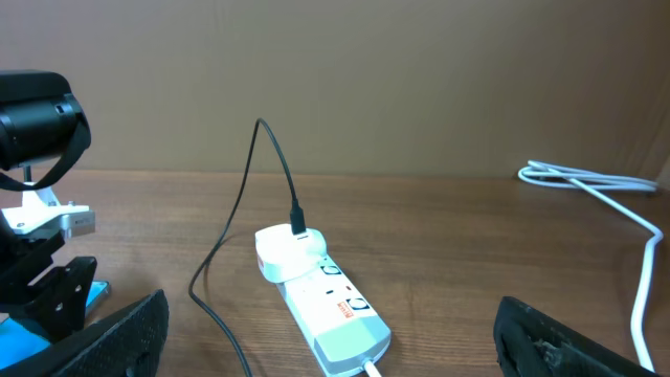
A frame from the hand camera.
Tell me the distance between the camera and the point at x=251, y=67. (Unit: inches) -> 22.3
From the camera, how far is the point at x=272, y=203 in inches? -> 21.1
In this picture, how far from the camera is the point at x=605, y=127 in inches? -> 22.8
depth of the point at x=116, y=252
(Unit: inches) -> 16.6
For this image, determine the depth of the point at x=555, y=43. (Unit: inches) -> 20.7
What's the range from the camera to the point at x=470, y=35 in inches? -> 20.8
